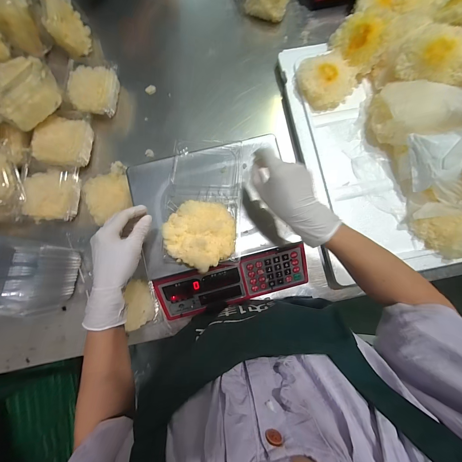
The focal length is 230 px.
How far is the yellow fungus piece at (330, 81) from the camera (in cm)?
54.0
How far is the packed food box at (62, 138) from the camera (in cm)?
52.9
